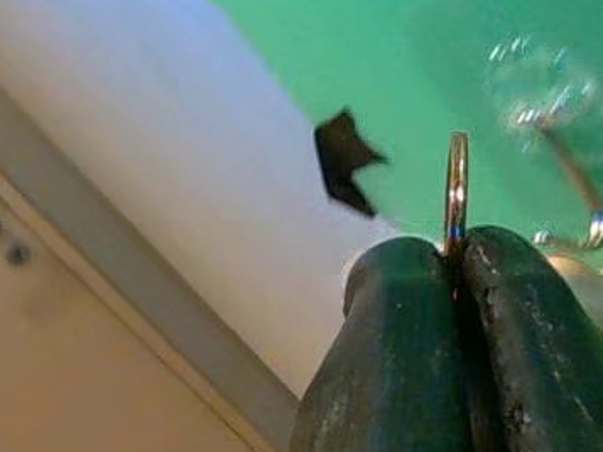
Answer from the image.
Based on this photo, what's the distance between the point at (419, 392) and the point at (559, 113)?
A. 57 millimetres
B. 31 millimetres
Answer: A.
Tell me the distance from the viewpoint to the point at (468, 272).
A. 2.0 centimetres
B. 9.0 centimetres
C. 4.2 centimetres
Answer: B.
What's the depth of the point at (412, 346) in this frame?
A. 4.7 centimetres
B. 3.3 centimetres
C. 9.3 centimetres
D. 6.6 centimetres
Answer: D.
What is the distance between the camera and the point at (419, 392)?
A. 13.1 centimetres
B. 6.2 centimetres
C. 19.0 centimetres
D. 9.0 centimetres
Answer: B.
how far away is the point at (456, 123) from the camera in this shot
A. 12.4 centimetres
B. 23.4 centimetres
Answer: A.
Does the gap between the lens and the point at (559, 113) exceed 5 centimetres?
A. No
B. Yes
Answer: B.
